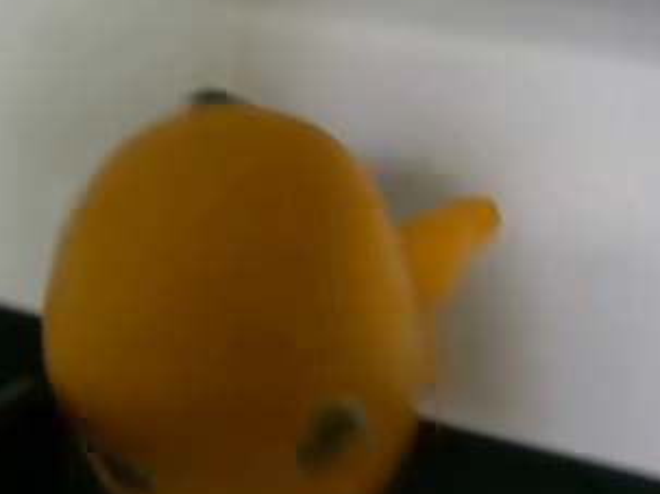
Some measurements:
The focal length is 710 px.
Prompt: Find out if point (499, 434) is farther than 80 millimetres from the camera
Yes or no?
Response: Yes.

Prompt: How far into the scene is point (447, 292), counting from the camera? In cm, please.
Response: 22.2 centimetres.

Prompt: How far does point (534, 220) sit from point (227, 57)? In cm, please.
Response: 13.0 centimetres.

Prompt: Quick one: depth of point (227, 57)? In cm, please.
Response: 26.8 centimetres.

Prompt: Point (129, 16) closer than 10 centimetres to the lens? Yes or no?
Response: No.

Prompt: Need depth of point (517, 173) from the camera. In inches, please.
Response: 9.2 inches.

